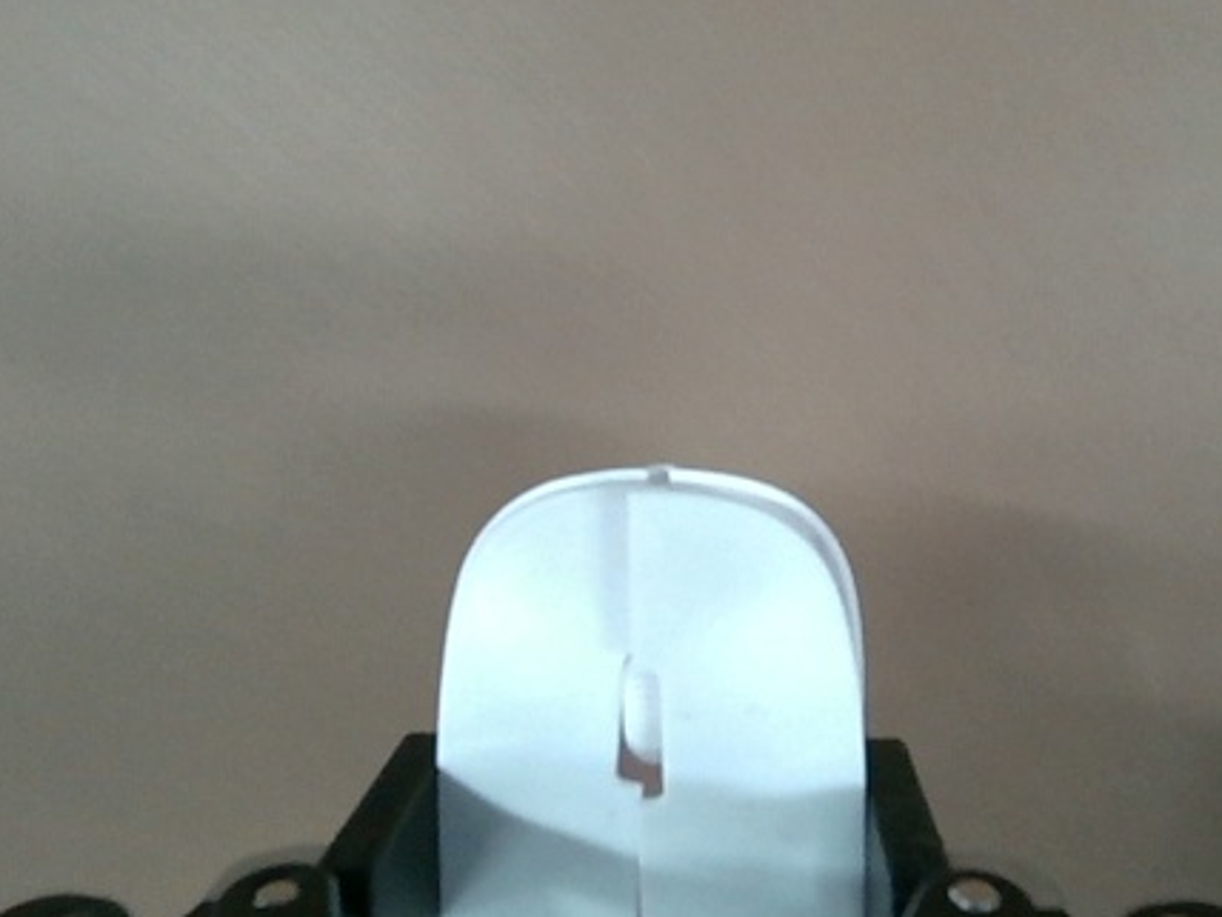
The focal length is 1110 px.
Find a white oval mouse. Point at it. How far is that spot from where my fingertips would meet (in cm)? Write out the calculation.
Where the fingertips would meet: pixel (653, 830), depth ≈ 16.4 cm
White oval mouse: pixel (652, 707), depth ≈ 13.5 cm
Forward = object depth - fingertip depth = 13.5 - 16.4 = -2.9 cm
Right of the fingertips ≈ 0.2 cm
Down from the fingertips ≈ -2.6 cm
Straight-line distance = √(forward² + right² + down²) = √((-2.9)² + 0.2² + (-2.6)²) = 3.9 cm
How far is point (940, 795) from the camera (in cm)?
22.3
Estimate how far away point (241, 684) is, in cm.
24.1
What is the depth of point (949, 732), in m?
0.22
